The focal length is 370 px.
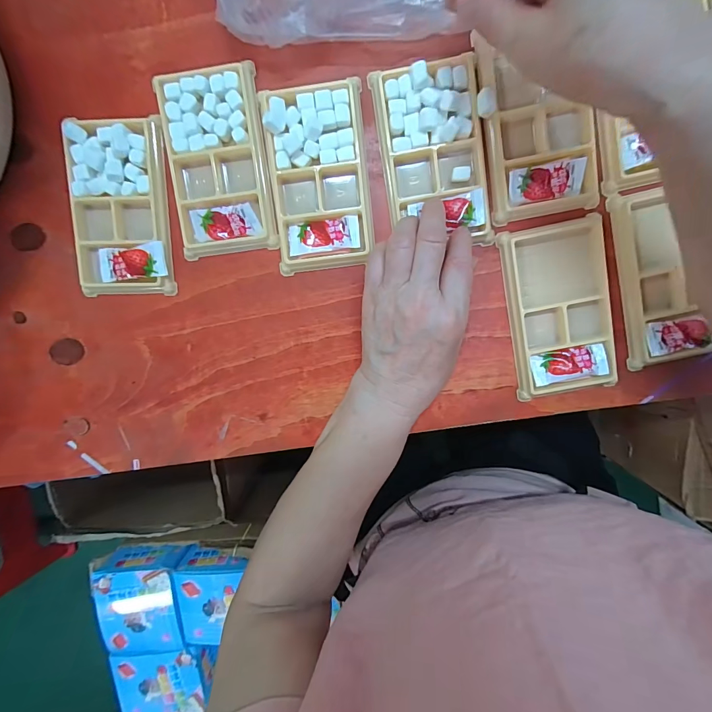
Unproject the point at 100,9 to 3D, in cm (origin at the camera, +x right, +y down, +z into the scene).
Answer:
(-20.0, -27.2, 28.8)

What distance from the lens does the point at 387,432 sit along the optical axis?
0.284 meters

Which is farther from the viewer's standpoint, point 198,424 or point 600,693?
point 198,424

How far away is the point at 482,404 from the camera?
31.8cm

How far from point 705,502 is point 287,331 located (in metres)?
0.895

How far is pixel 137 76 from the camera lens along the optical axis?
0.290 m

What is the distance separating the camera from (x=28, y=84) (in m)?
0.291

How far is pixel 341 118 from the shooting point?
10.99 inches

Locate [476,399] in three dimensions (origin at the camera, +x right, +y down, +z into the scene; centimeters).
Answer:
(10.5, 3.7, 31.8)

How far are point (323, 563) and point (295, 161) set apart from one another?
1.046 feet

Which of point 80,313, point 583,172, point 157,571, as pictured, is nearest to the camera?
point 583,172

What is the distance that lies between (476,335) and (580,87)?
6.76 inches

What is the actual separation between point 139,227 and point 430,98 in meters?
0.255

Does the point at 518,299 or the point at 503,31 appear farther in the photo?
the point at 518,299

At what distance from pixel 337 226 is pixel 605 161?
0.209m

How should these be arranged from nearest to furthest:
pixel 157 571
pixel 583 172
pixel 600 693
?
1. pixel 600 693
2. pixel 583 172
3. pixel 157 571

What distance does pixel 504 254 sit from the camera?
292mm

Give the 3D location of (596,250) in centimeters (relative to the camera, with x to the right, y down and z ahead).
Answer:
(18.9, -8.2, 28.7)

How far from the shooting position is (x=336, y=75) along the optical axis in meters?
0.282

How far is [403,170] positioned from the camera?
0.945ft

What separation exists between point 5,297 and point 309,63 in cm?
32.6

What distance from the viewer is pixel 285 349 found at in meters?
0.317

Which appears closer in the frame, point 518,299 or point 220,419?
point 518,299
